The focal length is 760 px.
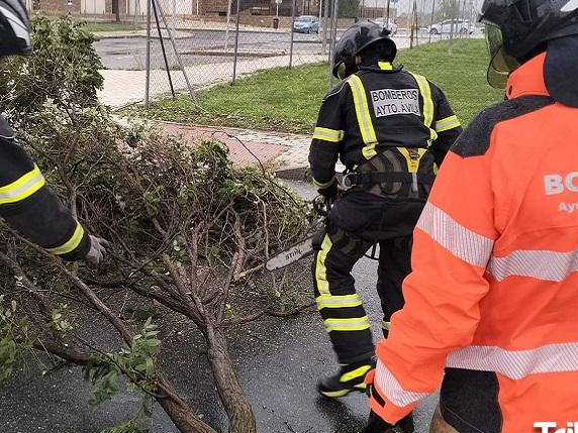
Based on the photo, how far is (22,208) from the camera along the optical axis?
7.62ft

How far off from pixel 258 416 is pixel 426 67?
1835cm

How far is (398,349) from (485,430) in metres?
0.27

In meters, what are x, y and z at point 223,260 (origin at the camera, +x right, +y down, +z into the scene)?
(-0.40, 0.27, 4.66)

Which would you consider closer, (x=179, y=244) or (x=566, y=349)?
(x=566, y=349)

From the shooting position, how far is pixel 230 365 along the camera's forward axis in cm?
338

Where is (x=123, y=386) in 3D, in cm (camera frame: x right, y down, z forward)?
(-83, 86, 377)

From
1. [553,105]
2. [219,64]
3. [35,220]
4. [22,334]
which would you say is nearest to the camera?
[553,105]

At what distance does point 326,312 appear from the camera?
3.71 meters

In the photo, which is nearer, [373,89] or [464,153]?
[464,153]

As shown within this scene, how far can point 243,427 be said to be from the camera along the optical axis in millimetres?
3000

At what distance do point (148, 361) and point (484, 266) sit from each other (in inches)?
69.7

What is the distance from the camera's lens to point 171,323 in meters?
4.52

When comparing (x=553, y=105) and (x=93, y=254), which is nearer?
(x=553, y=105)

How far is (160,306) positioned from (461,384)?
10.4 ft

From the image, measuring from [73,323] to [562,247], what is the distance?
105 inches

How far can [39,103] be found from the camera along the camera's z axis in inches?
181

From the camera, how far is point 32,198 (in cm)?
233

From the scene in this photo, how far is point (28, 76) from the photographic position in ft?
15.1

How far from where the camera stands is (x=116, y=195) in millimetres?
4485

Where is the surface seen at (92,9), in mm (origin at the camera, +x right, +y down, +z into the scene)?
(-13448, -14204, 50654)

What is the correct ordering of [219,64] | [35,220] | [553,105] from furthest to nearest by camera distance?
[219,64]
[35,220]
[553,105]

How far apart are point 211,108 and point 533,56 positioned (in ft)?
34.9
